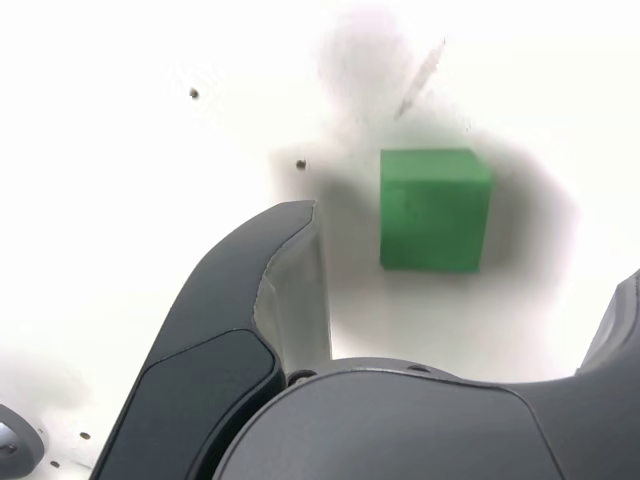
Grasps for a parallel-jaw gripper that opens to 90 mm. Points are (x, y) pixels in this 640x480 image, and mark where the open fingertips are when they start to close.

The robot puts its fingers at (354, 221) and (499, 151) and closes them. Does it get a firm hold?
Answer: Yes

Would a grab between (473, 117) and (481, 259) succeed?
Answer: Yes

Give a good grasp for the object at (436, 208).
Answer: [[355, 198], [496, 199]]

